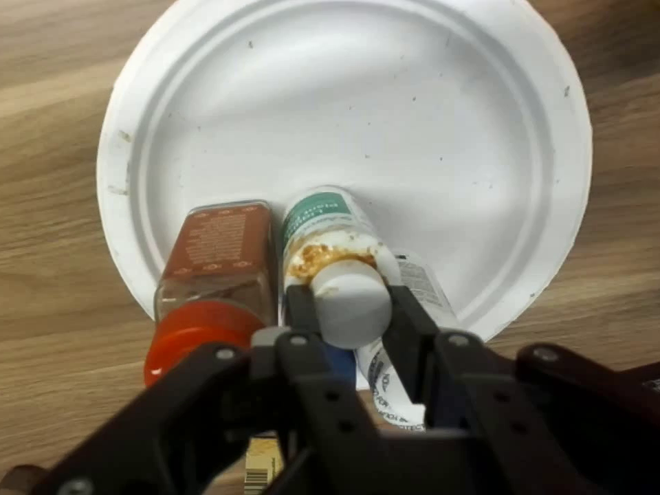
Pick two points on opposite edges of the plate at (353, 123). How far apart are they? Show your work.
Actual size ≈ 21.4 cm
Opposite edges: (96, 170), (591, 170)
Size in the image = 591 − 96 = 495 px
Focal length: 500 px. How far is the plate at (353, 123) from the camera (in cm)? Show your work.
Distance = focal length × actual size ÷ size in the image = 500 × 21.4 ÷ 495 = 21.6 cm
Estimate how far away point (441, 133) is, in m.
0.23
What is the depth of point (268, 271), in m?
0.20
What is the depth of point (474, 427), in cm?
9.3
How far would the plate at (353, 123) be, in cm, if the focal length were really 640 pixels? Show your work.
Distance = focal length × actual size ÷ size in the image = 640 × 21.4 ÷ 495 = 27.7 cm
